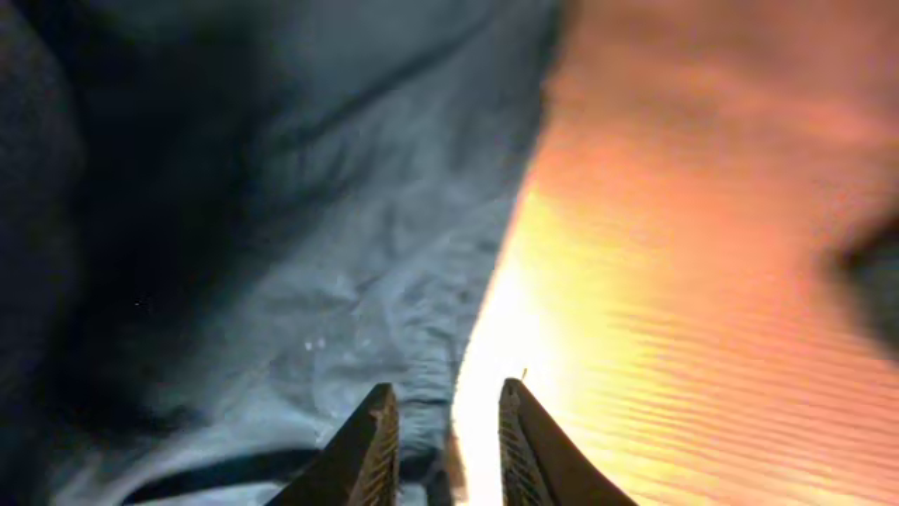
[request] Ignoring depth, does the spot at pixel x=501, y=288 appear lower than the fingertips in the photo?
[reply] no
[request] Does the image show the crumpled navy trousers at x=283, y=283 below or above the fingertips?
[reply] above
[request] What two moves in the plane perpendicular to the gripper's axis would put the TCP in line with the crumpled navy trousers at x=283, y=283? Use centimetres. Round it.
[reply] left by 7, then down by 3
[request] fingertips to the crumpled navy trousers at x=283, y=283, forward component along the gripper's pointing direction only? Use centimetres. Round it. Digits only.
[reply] 11
